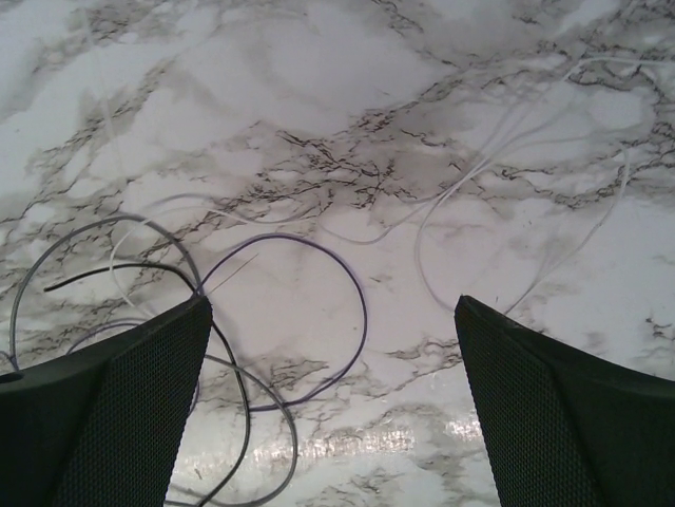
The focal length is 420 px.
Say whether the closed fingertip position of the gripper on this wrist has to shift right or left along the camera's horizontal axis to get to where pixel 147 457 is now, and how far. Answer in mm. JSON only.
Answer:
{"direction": "left", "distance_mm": 42}

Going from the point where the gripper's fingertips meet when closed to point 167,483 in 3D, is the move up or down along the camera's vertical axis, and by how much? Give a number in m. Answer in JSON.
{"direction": "down", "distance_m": 0.045}

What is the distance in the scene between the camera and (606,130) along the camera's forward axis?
253mm

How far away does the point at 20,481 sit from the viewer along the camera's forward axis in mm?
64

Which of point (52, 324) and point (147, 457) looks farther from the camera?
point (52, 324)

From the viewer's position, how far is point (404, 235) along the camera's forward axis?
267mm

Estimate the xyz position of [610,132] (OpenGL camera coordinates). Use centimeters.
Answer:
(16.7, 7.6, -25.3)

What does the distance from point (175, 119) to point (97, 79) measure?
0.062 metres

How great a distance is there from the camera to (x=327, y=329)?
0.901 ft

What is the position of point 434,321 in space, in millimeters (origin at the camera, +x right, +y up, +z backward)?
(61, -43, -269)

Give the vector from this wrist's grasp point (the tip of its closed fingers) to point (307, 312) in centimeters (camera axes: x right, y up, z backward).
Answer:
(-1.6, -1.9, -12.6)

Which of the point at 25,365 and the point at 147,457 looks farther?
the point at 25,365

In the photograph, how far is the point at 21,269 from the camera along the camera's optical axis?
0.957 feet

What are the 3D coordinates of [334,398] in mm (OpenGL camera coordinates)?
(-3, -96, -277)

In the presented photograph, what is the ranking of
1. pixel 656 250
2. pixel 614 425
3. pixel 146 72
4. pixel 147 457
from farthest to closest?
pixel 146 72
pixel 656 250
pixel 147 457
pixel 614 425

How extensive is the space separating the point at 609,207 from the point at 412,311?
0.453ft

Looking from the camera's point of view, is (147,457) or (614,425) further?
(147,457)

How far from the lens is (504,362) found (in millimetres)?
108

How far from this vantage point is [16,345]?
29.5cm

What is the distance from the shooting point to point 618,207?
0.837ft

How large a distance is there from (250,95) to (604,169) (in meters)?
0.230

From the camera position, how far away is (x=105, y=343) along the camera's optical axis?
9.7cm

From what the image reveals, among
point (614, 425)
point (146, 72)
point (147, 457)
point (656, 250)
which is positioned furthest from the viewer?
point (146, 72)

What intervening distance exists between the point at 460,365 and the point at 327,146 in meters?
0.167

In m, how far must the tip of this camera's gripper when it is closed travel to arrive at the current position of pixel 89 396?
0.083

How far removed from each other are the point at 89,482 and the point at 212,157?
8.97 inches

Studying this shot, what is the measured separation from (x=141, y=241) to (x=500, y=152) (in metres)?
0.244
